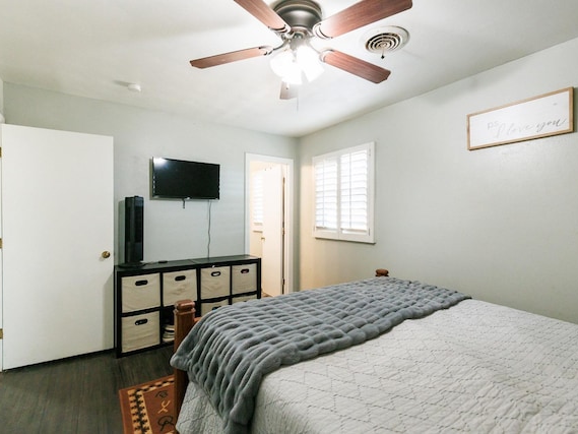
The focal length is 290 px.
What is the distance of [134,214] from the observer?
2987 millimetres

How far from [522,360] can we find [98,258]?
3.22 m

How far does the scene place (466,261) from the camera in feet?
7.89

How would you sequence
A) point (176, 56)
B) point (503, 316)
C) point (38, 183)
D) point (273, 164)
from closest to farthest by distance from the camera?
point (503, 316), point (176, 56), point (38, 183), point (273, 164)

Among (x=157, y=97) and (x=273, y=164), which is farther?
(x=273, y=164)

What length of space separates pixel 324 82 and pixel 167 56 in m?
1.26

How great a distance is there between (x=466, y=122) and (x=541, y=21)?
2.62 ft

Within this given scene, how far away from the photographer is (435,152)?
263 centimetres

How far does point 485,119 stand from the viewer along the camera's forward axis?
2257 millimetres

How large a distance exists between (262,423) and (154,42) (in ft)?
7.44

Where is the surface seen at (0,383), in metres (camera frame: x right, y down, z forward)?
(-2.20, 1.27, 2.31)

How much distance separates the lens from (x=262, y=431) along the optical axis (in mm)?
1012

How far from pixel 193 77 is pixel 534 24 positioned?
2.40 m

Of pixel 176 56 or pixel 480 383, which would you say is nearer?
pixel 480 383

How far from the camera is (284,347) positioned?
1179 mm

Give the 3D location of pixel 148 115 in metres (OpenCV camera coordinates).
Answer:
(-1.54, -1.12, 3.27)

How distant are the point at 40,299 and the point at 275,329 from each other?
2.44 metres

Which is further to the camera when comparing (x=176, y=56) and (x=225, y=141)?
(x=225, y=141)

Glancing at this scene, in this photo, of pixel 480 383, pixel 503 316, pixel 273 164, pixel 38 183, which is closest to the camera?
pixel 480 383

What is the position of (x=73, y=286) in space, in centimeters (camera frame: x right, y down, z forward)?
(-195, 63, 272)

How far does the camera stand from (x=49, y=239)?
262 cm

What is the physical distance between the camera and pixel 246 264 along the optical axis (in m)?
3.50

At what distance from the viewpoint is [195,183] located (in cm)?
348
